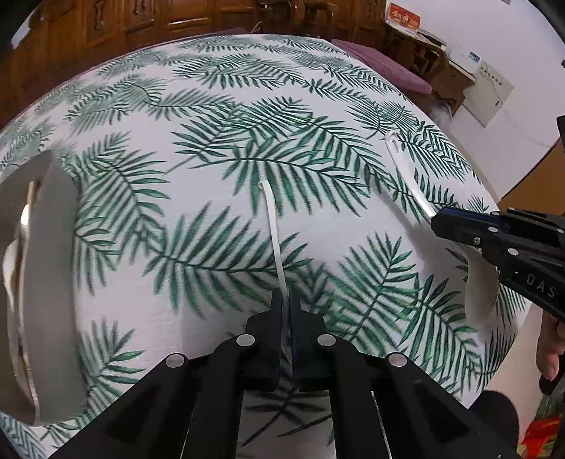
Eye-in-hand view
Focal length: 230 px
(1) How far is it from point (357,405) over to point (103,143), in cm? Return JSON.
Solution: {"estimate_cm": 30.0}
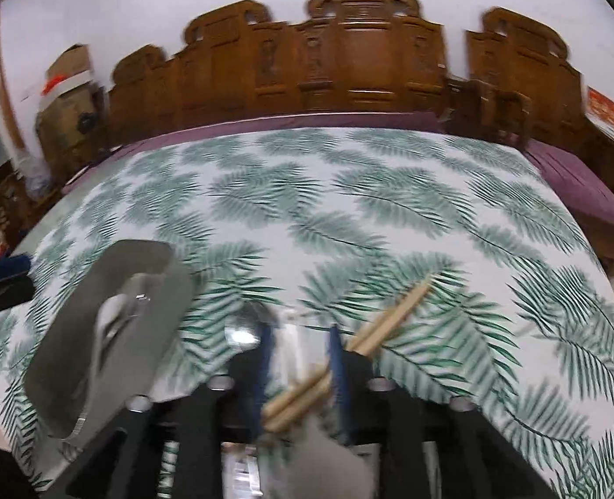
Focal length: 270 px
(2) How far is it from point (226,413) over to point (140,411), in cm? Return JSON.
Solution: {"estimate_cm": 2.7}
